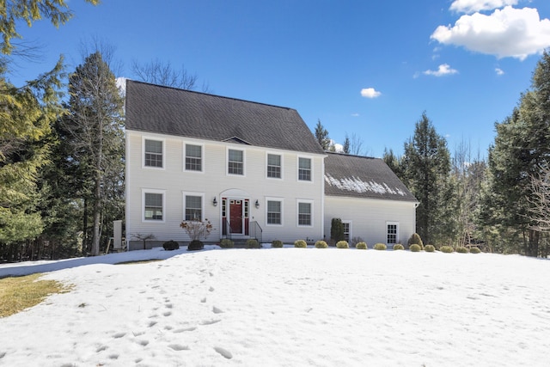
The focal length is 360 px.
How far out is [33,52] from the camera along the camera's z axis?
8.77 metres

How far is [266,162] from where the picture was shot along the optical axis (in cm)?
2008

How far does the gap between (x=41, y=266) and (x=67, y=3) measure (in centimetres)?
1056

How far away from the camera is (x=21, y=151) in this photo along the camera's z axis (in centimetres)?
2052

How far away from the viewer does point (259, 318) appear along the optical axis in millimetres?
5656

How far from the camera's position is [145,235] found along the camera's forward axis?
1691 centimetres

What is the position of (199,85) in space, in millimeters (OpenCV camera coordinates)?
(-7499, -9770, 35625)

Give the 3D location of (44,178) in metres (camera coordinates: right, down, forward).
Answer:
(-14.30, -0.32, 22.14)

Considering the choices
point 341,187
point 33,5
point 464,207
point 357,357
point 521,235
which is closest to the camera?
point 357,357

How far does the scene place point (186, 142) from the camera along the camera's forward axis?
715 inches

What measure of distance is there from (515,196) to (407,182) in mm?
10307

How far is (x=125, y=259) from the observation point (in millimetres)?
13203

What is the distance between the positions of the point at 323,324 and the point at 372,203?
62.5 ft

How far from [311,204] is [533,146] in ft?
47.1

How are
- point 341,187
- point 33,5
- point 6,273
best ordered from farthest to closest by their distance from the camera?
point 341,187, point 6,273, point 33,5

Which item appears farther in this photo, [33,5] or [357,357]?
[33,5]

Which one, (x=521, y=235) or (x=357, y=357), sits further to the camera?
(x=521, y=235)

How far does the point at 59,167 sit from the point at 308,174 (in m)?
16.1

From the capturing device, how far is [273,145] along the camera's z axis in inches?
794

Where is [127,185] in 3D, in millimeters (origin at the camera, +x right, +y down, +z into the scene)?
(-6898, 80, 16719)

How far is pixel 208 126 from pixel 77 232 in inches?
583

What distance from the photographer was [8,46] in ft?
26.2
